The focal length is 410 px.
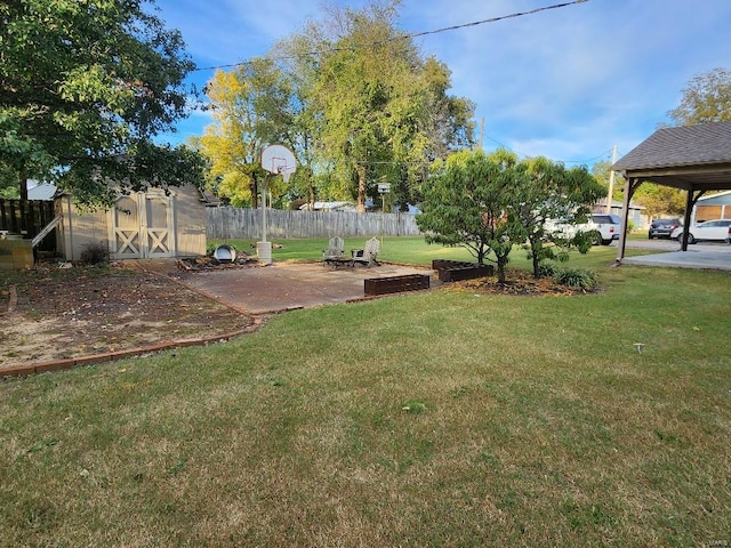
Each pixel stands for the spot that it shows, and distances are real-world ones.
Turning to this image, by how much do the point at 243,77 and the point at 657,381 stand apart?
27.9m

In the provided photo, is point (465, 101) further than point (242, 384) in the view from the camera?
Yes

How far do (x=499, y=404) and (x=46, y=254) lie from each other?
14.3m

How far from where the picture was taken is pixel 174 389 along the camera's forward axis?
10.8 feet

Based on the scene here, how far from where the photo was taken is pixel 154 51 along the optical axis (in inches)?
330

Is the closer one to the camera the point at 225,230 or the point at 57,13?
the point at 57,13

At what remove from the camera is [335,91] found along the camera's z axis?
88.0ft

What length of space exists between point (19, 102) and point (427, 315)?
7314mm

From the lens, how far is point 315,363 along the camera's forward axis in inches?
152

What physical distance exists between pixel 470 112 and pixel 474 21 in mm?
29326

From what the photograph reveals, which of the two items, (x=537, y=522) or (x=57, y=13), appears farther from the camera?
(x=57, y=13)

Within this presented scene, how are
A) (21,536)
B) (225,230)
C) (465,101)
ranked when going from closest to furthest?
(21,536) < (225,230) < (465,101)

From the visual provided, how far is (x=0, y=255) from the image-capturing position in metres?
10.1

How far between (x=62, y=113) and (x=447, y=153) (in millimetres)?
28550

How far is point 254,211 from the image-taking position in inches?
873

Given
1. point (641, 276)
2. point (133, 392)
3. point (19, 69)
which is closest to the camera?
point (133, 392)

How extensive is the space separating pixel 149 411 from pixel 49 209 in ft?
43.7

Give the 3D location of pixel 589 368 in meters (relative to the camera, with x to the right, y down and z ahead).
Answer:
(2.06, 0.86, 3.78)

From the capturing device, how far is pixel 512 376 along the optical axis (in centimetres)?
358

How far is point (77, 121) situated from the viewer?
584 cm

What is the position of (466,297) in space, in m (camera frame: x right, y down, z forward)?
(1.73, 0.40, 7.06)

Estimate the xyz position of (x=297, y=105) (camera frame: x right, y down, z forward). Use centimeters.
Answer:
(-477, -1182, 2889)

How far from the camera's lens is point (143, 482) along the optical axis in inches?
86.0
